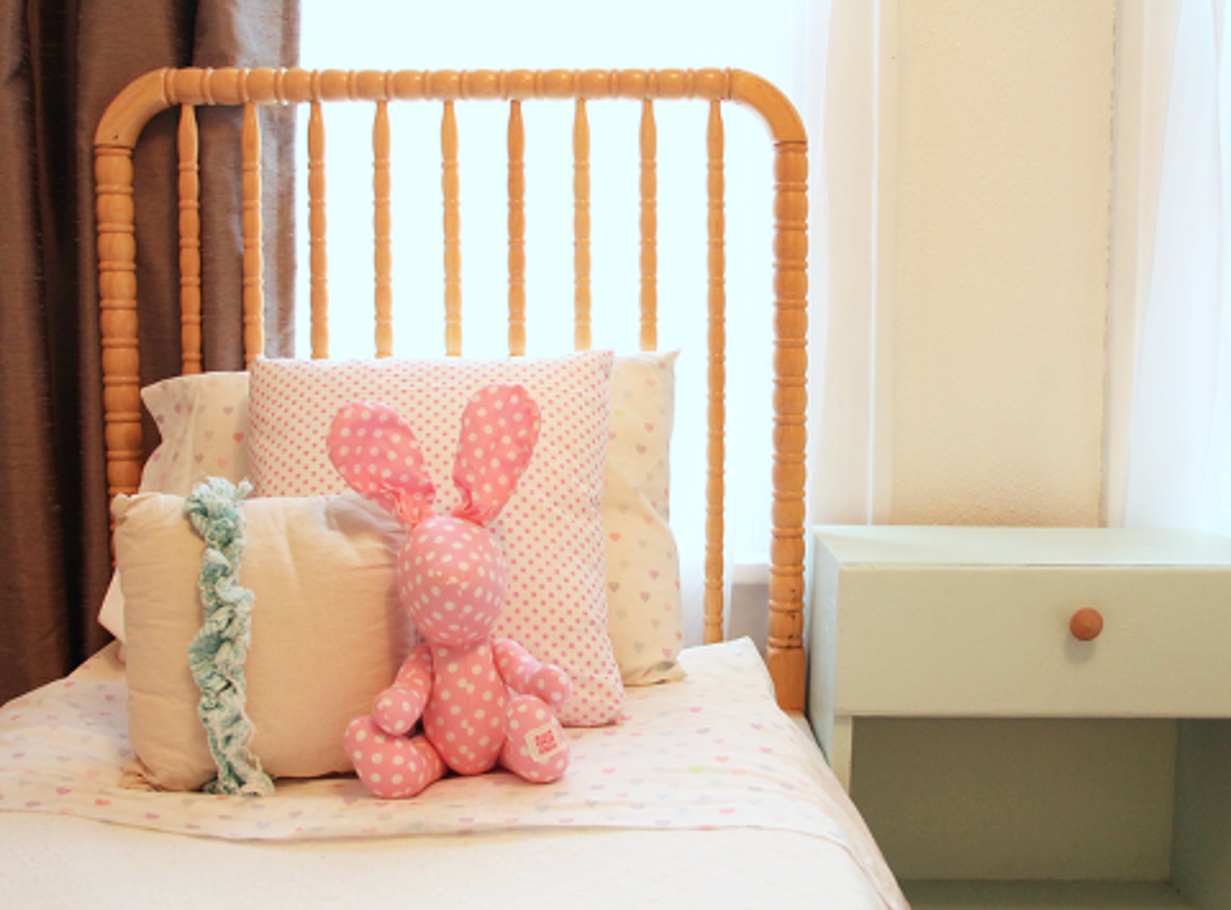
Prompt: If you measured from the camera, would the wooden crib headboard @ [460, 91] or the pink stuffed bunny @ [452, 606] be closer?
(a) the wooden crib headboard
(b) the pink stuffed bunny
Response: (b)

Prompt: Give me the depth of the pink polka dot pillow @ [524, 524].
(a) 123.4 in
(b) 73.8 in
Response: (b)

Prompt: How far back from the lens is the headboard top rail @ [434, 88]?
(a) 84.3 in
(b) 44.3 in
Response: (a)

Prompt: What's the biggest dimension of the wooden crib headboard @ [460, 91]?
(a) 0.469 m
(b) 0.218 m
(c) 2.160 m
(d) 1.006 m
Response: (d)

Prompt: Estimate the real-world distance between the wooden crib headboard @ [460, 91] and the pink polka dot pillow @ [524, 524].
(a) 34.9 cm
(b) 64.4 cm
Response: (b)

